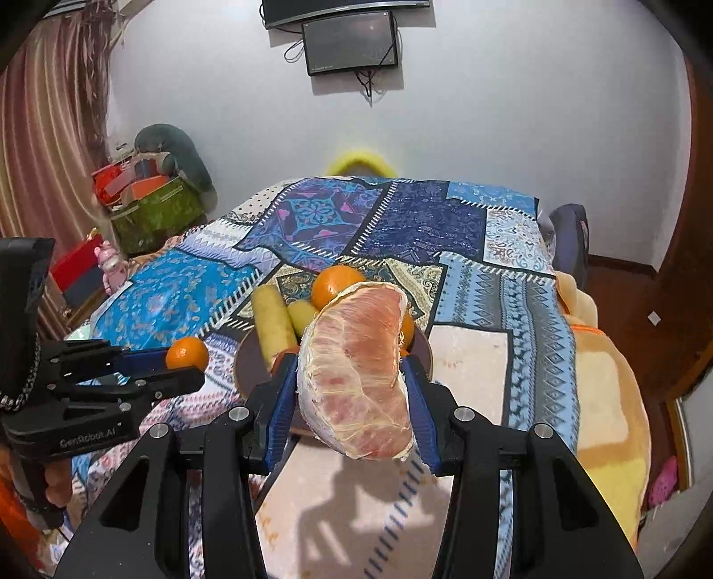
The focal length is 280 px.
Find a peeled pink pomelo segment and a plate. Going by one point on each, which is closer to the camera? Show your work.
Peeled pink pomelo segment: at (350, 381), depth ≈ 10.6 cm
Plate: at (251, 373), depth ≈ 24.7 cm
Compare the depths: 10.6 < 24.7
Closer: peeled pink pomelo segment
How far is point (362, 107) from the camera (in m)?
1.035
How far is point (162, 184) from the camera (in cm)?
117.8
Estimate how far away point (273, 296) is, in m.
0.294
